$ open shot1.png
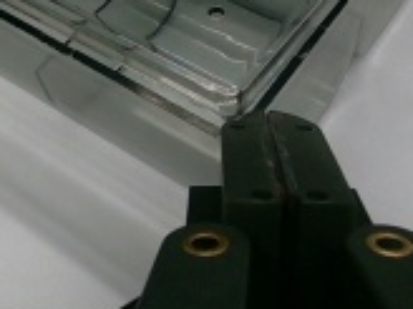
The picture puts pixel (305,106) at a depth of one hundred twenty-six millimetres.
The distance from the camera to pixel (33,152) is one hundred fifty-seven millimetres.
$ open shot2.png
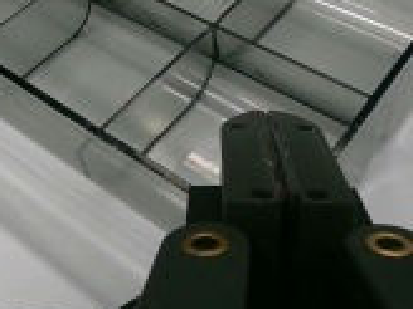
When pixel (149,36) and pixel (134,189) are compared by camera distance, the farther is pixel (149,36).
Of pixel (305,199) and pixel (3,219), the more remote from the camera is pixel (3,219).
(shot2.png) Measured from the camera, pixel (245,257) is sixty-nine millimetres away.
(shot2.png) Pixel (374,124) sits one hundred thirty-five millimetres from the camera.
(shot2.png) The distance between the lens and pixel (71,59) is two hundred two millimetres.
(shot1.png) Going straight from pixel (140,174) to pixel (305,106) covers fifty-one millimetres.
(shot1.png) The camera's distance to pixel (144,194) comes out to one hundred forty-eight millimetres.
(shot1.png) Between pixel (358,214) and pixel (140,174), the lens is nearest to pixel (358,214).
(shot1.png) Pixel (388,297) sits sixty-one millimetres from the camera.
